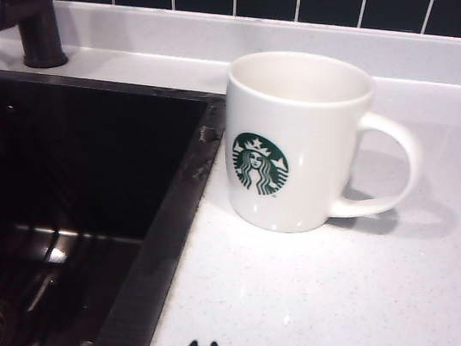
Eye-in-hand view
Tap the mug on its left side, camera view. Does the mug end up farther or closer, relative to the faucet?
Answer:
farther
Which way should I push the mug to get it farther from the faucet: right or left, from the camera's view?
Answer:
right
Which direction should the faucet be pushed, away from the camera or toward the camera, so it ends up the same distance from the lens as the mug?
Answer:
toward the camera
